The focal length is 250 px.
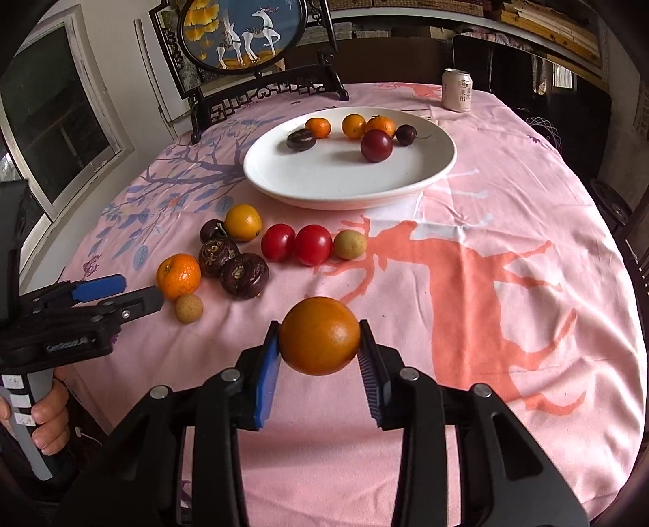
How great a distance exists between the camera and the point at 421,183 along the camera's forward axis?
0.19 metres

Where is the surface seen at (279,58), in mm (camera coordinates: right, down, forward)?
(-99, -494, 439)

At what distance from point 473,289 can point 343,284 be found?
0.331ft

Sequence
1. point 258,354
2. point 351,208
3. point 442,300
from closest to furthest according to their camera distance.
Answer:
1. point 258,354
2. point 442,300
3. point 351,208

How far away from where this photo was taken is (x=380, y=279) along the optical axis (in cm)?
18.4

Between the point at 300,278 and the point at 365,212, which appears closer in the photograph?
the point at 300,278

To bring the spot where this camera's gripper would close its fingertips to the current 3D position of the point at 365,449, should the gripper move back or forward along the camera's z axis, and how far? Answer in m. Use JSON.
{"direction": "back", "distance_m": 0.019}

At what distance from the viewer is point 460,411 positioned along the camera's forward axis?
0.06 m

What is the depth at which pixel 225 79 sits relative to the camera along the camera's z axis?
1079 millimetres

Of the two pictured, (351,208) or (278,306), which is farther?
(351,208)

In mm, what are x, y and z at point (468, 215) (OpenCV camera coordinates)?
(141, -47, 206)

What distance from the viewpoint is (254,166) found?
27.5cm

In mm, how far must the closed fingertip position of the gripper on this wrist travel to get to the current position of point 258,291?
77

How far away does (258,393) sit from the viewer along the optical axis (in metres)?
0.07

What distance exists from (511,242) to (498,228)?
0.066ft

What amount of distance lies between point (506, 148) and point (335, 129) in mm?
271

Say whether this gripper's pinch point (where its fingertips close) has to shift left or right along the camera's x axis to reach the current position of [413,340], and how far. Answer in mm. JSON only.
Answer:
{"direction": "right", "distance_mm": 60}

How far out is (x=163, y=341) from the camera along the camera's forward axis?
0.18m

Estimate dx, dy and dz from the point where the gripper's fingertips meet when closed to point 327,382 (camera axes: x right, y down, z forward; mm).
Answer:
(3, 37, 15)

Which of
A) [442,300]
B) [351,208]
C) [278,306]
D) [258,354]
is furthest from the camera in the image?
[351,208]

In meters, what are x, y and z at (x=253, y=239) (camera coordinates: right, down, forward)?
(-0.066, -0.024, 0.235)

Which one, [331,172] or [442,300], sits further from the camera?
[331,172]

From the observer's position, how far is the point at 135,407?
0.05 meters

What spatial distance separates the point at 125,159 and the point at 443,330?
4.963ft

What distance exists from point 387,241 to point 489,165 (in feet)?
0.65

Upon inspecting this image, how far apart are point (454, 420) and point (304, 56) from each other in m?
1.44

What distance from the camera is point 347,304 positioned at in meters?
0.18
